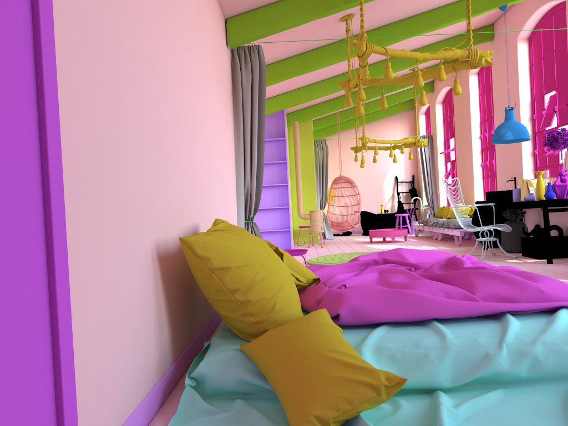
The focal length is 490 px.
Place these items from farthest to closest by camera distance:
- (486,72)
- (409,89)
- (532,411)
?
(409,89), (486,72), (532,411)

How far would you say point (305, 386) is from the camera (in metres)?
1.88

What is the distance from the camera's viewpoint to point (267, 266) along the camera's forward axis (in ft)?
8.22

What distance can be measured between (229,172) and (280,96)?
15.3ft

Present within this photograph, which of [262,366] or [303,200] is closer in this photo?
[262,366]

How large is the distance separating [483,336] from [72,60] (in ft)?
6.79

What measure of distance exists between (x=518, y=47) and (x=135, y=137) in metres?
8.08

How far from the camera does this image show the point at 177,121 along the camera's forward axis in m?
2.86

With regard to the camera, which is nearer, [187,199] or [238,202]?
[187,199]

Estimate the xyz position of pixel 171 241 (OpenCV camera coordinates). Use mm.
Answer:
(-593, 118, 2599)

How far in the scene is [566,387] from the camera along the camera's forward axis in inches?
85.9

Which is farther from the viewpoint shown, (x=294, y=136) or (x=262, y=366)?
(x=294, y=136)

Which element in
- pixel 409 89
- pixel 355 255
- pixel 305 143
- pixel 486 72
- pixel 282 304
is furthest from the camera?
pixel 409 89

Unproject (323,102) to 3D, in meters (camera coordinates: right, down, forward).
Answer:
(0.91, -2.67, 11.28)

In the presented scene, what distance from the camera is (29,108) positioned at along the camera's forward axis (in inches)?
50.9

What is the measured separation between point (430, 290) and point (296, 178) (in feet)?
27.4

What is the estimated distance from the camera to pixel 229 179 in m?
5.00

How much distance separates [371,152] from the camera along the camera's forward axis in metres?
15.5

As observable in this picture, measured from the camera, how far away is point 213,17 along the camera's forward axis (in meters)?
4.46

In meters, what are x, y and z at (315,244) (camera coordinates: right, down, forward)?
(0.75, 0.63, 11.76)

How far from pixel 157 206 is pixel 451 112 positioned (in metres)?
11.6

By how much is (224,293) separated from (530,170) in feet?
24.6

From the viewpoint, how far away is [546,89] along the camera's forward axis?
7.81 m
